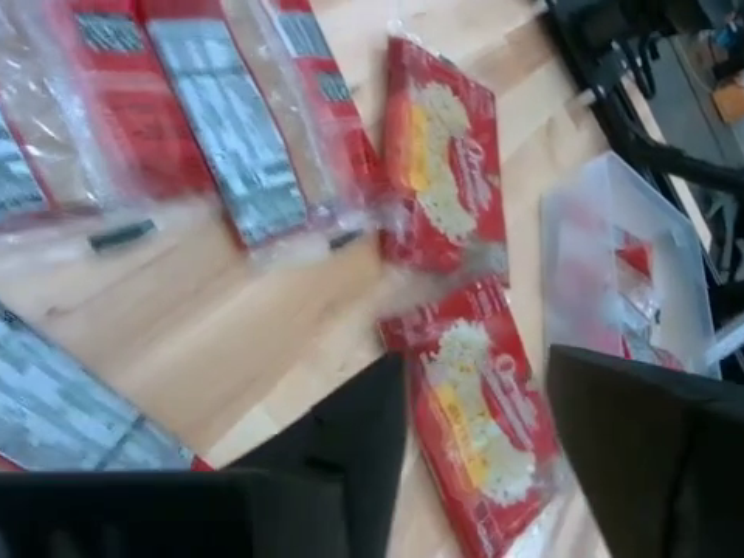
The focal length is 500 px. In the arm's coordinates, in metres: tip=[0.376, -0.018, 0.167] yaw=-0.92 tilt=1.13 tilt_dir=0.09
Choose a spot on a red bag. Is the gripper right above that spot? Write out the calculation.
Red bag: pixel (445, 227)
Going straight down, the gripper lands at: (174, 460)
Offset right in the picture ≈ 0.122 m
Offset up in the picture ≈ 0.161 m
Picture right, in the arm's axes = (cos(yaw), sin(yaw)) = (cos(-0.92), sin(-0.92)) = (0.606, -0.796)
Picture up, in the arm's axes = (-sin(yaw), cos(yaw)) = (0.796, 0.606)
Move = offset right × picture right + offset up × picture up = 0.122 × (0.606, -0.796) + 0.161 × (0.796, 0.606) = (0.202, 0.000) m
Target = tip + move = (0.376, -0.018) + (0.202, 0.000) = (0.578, -0.018) m
Distance to move = √(0.202² + 0.000²) = 0.202 m
Lined up (within 0.02 m)? 0.202 ≥ 0.02, so no
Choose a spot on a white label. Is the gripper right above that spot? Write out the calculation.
White label: pixel (234, 129)
Going straight down, the gripper lands at: (174, 460)
Offset right in the picture ≈ -0.020 m (measured in the arm's xy plane; from this camera angle, the point appears right of the landing spot)
Offset up in the picture ≈ 0.149 m
Picture right, in the arm's axes = (cos(yaw), sin(yaw)) = (cos(-0.92), sin(-0.92)) = (0.606, -0.796)
Picture up, in the arm's axes = (-sin(yaw), cos(yaw)) = (0.796, 0.606)
Move = offset right × picture right + offset up × picture up = -0.020 × (0.606, -0.796) + 0.149 × (0.796, 0.606) = (0.106, 0.106) m
Target = tip + move = (0.376, -0.018) + (0.106, 0.106) = (0.482, 0.088) m
Distance to move = √(0.106² + 0.106²) = 0.150 m
Lined up (within 0.02 m)? 0.150 ≥ 0.02, so no
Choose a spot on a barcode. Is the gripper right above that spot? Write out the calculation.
Barcode: pixel (110, 31)
Going straight down, the gripper lands at: (174, 460)
Offset right in the picture ≈ -0.080 m
Offset up in the picture ≈ 0.166 m
Picture right, in the arm's axes = (cos(yaw), sin(yaw)) = (cos(-0.92), sin(-0.92)) = (0.606, -0.796)
Picture up, in the arm's axes = (-sin(yaw), cos(yaw)) = (0.796, 0.606)
Move = offset right × picture right + offset up × picture up = -0.080 × (0.606, -0.796) + 0.166 × (0.796, 0.606) = (0.084, 0.164) m
Target = tip + move = (0.376, -0.018) + (0.084, 0.164) = (0.460, 0.146) m
Distance to move = √(0.084² + 0.164²) = 0.184 m
Lined up (within 0.02 m)? 0.184 ≥ 0.02, so no
